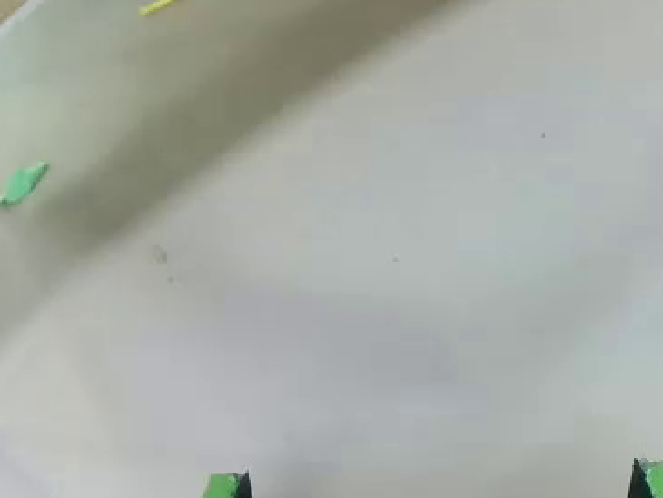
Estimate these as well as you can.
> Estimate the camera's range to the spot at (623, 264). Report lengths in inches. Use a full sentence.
The depth of the spot at (623, 264) is 8.6 in.
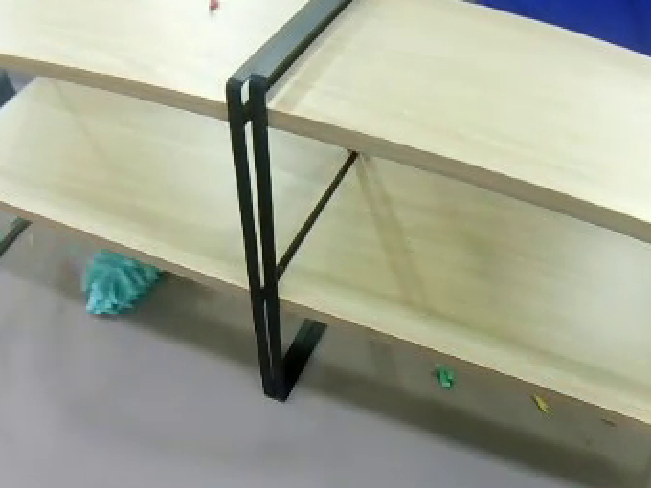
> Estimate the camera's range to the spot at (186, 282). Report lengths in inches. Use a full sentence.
The depth of the spot at (186, 282) is 29.9 in.
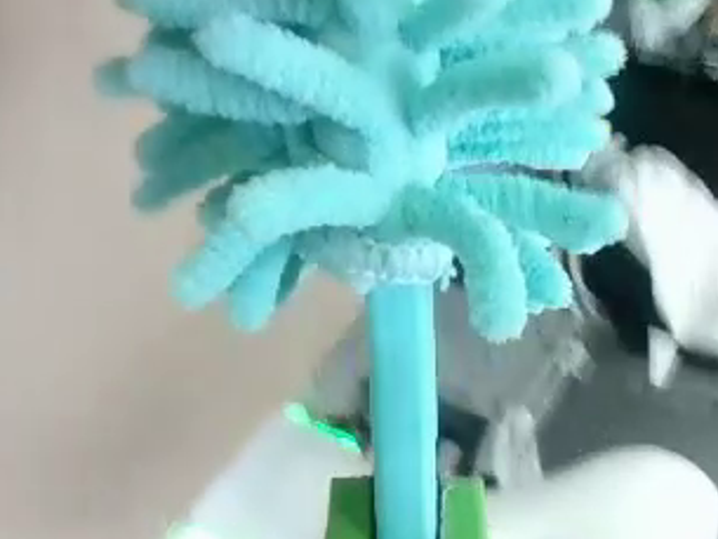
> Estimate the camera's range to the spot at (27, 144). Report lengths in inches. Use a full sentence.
The depth of the spot at (27, 144) is 13.5 in.
